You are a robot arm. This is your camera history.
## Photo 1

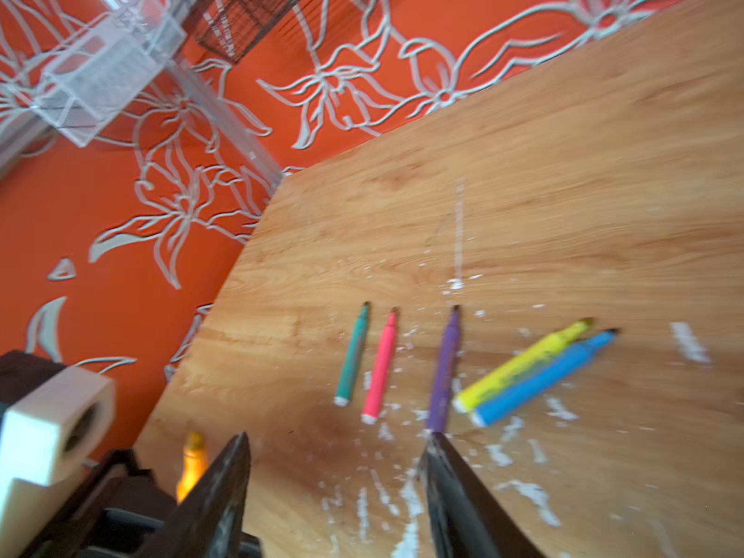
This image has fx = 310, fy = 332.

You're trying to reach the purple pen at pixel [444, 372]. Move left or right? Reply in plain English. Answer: The purple pen at pixel [444, 372] is positioned to the gripper's right.
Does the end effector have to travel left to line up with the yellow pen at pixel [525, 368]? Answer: Nope
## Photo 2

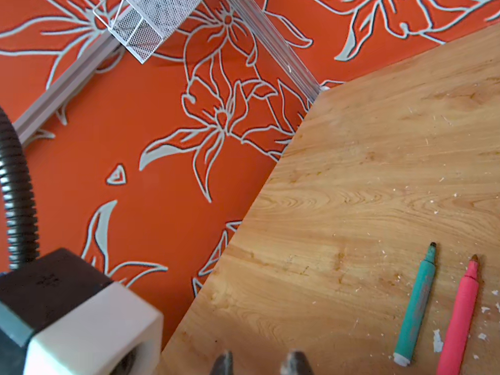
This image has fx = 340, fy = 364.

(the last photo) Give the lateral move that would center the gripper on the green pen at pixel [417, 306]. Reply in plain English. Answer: To be in line with the green pen at pixel [417, 306], the fingertips should slide 15.6 cm right.
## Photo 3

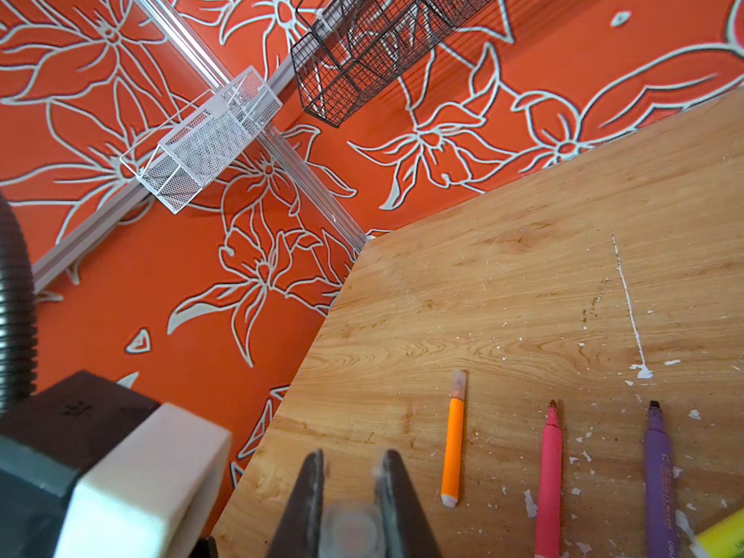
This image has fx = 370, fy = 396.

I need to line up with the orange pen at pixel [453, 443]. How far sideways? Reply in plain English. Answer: Compared with the fingertips, the orange pen at pixel [453, 443] sits off to the side by 10.5 cm right.
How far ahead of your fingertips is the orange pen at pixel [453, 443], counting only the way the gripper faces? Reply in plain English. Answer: Moving straight along its axis, the tool tip reaches the level of the orange pen at pixel [453, 443] after 19.0 cm.
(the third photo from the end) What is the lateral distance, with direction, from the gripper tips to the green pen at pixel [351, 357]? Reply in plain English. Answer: The sideways correction needed to align the end effector with the green pen at pixel [351, 357] is 2.0 cm right.
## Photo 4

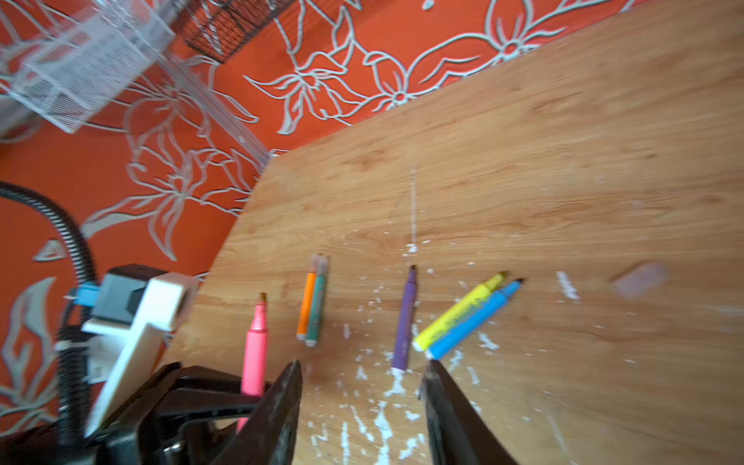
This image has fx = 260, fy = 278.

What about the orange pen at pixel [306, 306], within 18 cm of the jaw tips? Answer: Nope
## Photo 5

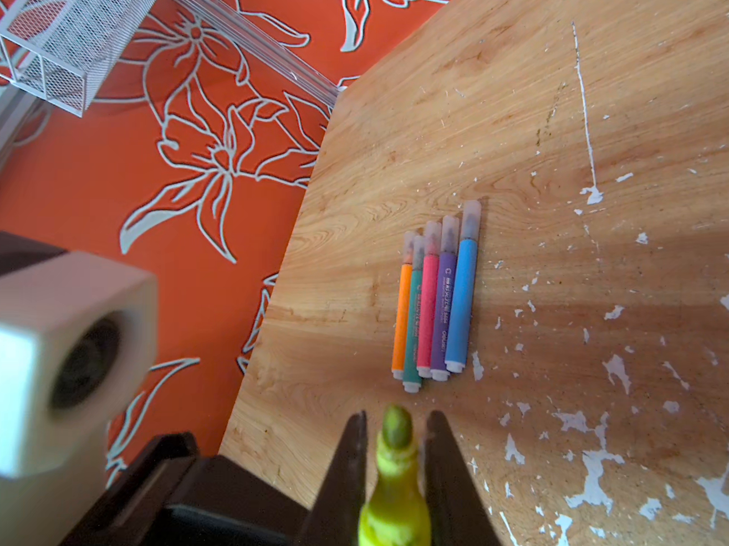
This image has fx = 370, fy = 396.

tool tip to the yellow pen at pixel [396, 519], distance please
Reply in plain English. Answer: The Euclidean distance from the gripper fingertips to the yellow pen at pixel [396, 519] is 3.3 cm.
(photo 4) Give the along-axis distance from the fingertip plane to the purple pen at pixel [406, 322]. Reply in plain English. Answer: The approach-axis offset between the TCP and the purple pen at pixel [406, 322] is 16.1 cm.
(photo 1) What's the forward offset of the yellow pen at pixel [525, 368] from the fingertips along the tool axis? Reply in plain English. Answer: For the fingertips to be even with the yellow pen at pixel [525, 368], the arm must advance 12.7 cm.
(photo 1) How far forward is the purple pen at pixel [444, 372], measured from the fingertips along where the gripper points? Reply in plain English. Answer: Depth-wise, along the approach, the purple pen at pixel [444, 372] lies in front of the fingers by 15.4 cm.
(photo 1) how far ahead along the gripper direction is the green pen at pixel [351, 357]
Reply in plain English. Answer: Only counting the approach direction, the green pen at pixel [351, 357] is forward of the fingertip plane by 22.4 cm.
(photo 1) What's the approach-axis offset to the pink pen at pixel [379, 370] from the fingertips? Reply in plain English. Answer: Ignoring sideways offset, the pink pen at pixel [379, 370] is ahead of the fingertips along the gripper's pointing direction by 19.0 cm.
